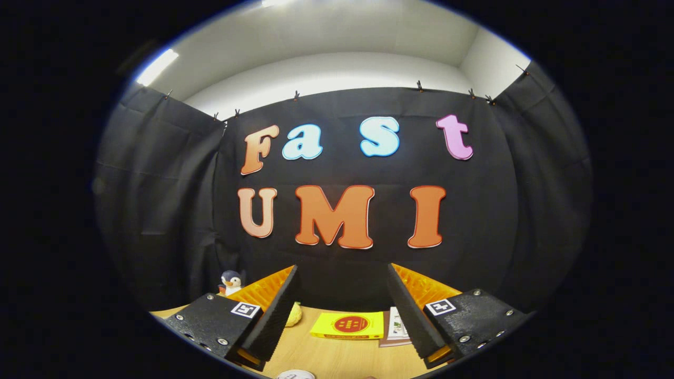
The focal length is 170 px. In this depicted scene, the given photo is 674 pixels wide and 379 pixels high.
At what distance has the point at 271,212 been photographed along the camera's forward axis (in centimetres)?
81.2

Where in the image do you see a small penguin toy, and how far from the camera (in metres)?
(230, 281), 0.542 metres

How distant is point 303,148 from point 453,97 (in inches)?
35.93

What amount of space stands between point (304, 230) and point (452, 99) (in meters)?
1.121

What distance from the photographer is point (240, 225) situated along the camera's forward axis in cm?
86.6

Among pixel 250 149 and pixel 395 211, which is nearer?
pixel 395 211

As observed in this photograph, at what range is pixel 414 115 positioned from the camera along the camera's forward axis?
2.323ft

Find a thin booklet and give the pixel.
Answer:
[396,330]

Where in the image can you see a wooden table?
(337, 358)

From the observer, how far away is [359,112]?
2.538 ft

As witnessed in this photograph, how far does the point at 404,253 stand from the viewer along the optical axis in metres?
0.639

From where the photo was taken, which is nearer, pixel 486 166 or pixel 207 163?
pixel 486 166

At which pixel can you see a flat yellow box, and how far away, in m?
(348, 325), 0.448 m

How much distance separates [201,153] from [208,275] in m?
0.970

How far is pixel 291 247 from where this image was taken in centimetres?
75.9

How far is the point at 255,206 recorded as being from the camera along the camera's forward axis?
2.780ft

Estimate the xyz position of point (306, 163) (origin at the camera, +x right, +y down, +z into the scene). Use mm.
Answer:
(-174, -181, 798)

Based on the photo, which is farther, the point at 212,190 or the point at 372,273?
the point at 212,190

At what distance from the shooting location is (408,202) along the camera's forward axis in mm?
664

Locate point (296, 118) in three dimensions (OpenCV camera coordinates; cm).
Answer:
(-26.6, -50.7, 86.0)

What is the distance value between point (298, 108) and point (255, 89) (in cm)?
69.8
